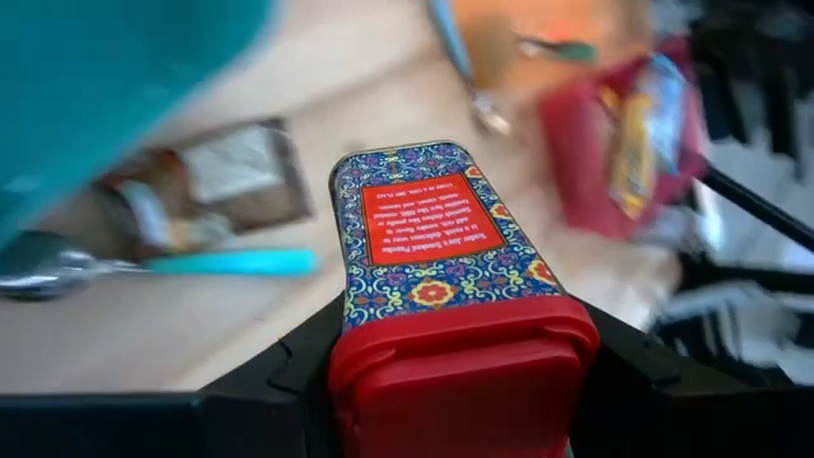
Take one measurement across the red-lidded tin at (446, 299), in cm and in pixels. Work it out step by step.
Actual size ~ 4.1 cm
Endpoints: (346, 299), (576, 299)
Apparent size = 576 - 346 = 230 px
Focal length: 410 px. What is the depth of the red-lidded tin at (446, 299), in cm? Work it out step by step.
Depth = focal length * actual size / apparent size = 410 * 4.1 / 230 = 7.3 cm
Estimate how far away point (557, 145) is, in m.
0.469
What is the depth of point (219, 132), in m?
0.271
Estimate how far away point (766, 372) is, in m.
0.721
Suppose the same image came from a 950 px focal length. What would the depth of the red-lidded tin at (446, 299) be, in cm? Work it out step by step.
Depth = focal length * actual size / apparent size = 950 * 4.1 / 230 = 16.9 cm
